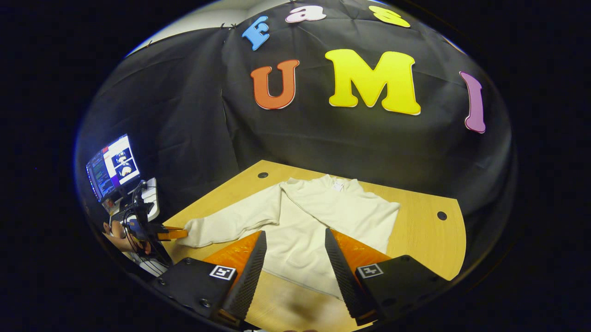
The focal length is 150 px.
camera depth of the surface at (212,141) - 87.3 centimeters.
the surface at (332,277) → the surface at (212,141) length - 103.1 centimeters.
the surface at (180,122) distance from viewpoint - 67.5 centimeters.
the surface at (406,222) depth value - 36.7 centimeters.
sensor-to-surface at (257,161) distance - 96.5 centimeters.
nearer item, the surface at (232,144) vs the surface at (339,156) - The surface at (339,156).
